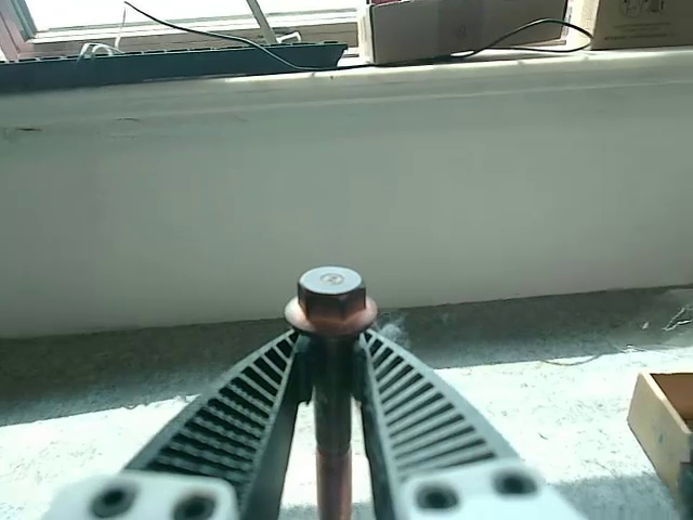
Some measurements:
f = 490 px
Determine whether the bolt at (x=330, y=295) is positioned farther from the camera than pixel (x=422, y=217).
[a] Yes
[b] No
[b] No
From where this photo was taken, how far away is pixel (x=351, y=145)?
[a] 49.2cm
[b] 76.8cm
[a] 49.2cm
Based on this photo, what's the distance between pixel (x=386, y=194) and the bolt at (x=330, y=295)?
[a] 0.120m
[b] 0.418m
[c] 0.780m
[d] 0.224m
[b] 0.418m
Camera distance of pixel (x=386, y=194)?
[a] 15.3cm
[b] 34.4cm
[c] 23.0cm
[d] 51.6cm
[d] 51.6cm
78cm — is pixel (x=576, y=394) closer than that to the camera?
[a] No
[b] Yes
[b] Yes
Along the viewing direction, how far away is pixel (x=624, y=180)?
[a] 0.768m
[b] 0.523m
[b] 0.523m
